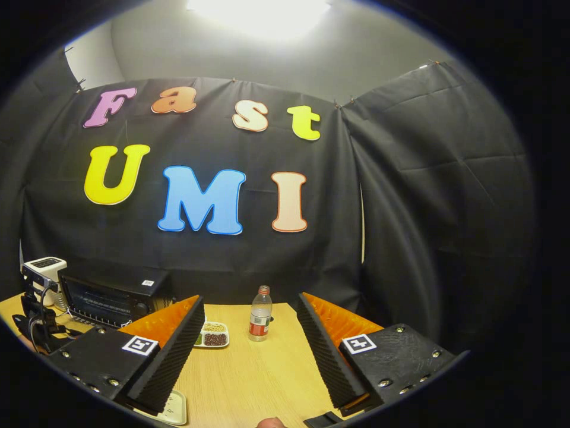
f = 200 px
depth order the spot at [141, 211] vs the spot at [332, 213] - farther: The spot at [332, 213]
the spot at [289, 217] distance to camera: 33.2 inches
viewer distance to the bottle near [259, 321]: 17.9 inches
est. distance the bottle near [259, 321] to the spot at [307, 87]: 63.0 inches
